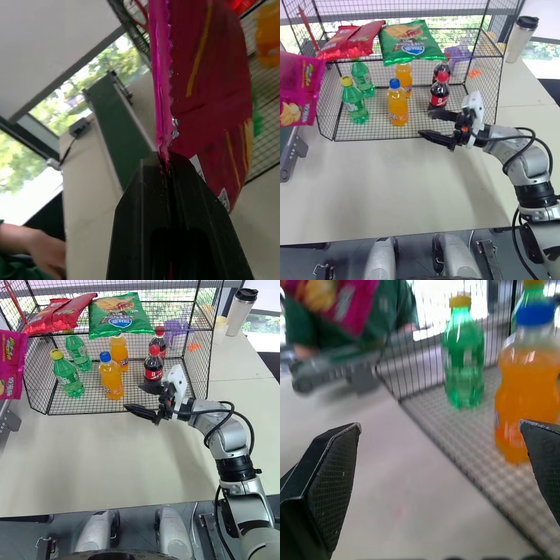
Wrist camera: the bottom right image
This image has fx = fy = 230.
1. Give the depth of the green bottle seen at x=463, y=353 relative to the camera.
338mm
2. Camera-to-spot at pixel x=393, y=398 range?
445mm
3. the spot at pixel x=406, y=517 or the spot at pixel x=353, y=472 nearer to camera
The spot at pixel x=353, y=472
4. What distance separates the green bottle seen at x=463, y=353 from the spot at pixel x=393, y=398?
166mm
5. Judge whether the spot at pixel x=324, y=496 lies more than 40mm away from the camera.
Yes
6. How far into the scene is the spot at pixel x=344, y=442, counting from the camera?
82mm
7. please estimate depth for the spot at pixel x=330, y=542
68mm
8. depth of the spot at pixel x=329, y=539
67mm
